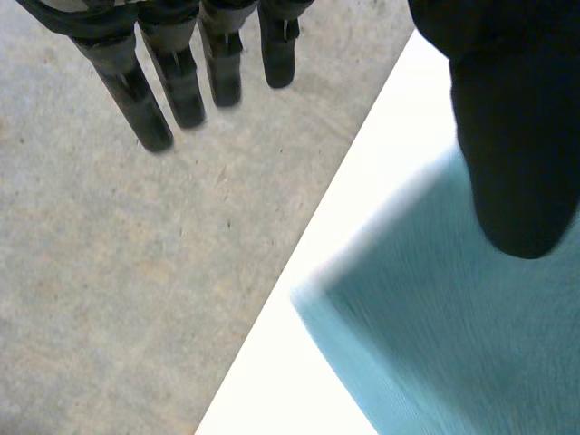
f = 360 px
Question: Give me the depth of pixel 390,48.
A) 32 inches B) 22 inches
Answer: B

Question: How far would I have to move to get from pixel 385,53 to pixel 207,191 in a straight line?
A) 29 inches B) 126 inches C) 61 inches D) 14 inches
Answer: D

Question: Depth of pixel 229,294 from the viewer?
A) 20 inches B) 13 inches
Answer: A

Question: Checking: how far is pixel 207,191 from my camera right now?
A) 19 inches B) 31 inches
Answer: A

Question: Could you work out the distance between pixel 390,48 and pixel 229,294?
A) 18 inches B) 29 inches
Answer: A

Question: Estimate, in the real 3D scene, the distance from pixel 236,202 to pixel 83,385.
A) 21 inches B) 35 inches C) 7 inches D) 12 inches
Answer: D

